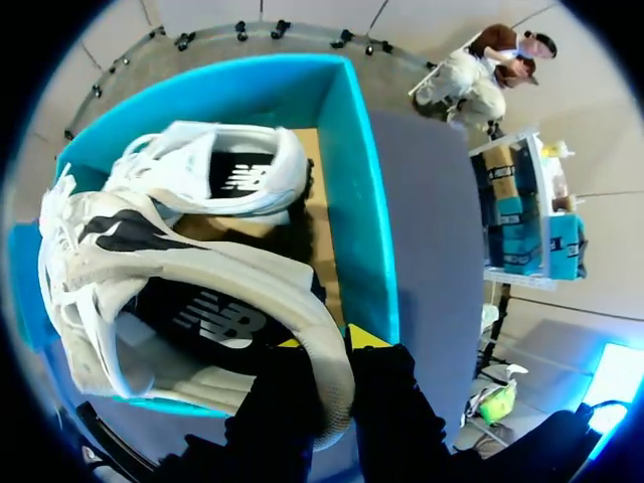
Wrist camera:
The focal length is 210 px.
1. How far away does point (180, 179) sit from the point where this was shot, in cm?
It's 13.8 cm away.
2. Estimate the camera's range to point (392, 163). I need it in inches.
12.0 in or so.
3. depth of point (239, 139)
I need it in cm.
About 17.6 cm from the camera.
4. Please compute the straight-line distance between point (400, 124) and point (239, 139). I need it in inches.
roughly 10.4 in
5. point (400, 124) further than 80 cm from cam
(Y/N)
N
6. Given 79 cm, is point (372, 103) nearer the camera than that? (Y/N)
N
